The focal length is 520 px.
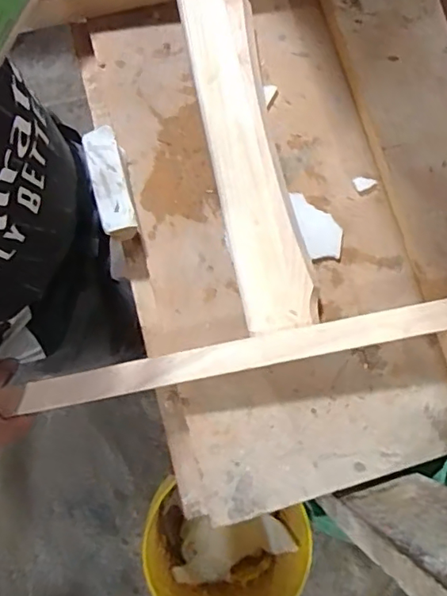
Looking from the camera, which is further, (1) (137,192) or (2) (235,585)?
(2) (235,585)

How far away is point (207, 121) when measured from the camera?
0.583 metres

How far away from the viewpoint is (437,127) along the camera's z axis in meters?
0.618

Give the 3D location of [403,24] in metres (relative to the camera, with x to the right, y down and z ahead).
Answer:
(0.237, -0.361, 0.647)

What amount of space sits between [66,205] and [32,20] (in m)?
0.310

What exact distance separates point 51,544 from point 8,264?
3.782 ft

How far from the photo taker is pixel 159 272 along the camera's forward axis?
0.619m

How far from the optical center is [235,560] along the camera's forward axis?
1.295 meters

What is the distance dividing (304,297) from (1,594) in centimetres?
124.8

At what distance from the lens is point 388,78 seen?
63.2cm

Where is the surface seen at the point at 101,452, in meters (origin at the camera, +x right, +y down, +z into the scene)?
(-0.313, 0.391, 1.409)

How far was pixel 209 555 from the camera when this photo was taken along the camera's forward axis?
1.300 metres

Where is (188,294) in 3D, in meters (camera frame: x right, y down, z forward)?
(-0.041, -0.006, 0.616)

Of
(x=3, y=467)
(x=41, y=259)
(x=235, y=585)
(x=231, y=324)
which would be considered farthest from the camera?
(x=3, y=467)

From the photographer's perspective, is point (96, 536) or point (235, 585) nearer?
point (235, 585)

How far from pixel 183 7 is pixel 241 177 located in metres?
0.232

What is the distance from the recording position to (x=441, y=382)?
24.35 inches

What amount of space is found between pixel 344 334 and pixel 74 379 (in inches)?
11.01

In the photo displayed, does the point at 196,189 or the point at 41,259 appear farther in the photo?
the point at 196,189

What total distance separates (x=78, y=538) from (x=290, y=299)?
1.125m

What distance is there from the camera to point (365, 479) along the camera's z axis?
60.0 centimetres

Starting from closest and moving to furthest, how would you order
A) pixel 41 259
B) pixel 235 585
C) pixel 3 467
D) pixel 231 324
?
pixel 41 259 → pixel 231 324 → pixel 235 585 → pixel 3 467

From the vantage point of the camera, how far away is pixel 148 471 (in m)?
1.416
